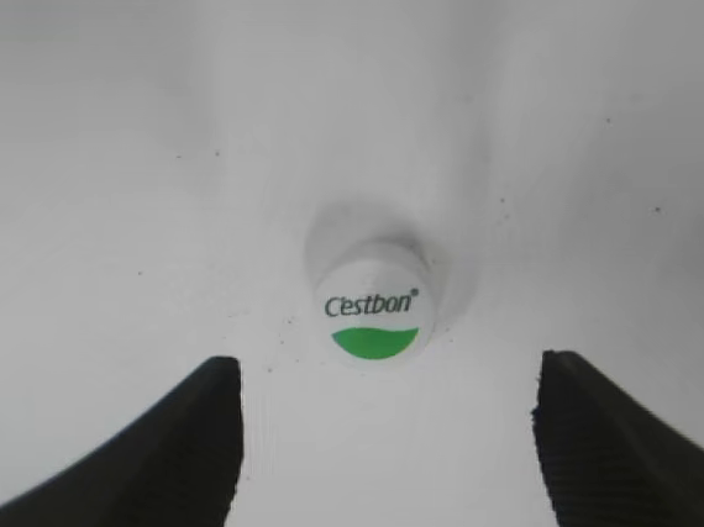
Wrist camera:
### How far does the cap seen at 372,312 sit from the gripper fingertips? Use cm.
2.0

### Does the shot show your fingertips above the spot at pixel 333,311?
no

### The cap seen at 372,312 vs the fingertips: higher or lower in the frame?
higher

